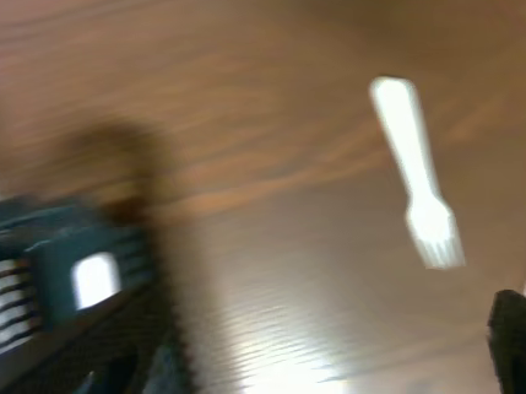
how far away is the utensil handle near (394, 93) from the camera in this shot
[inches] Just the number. 13.2
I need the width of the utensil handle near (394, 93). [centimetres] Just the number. 3.1
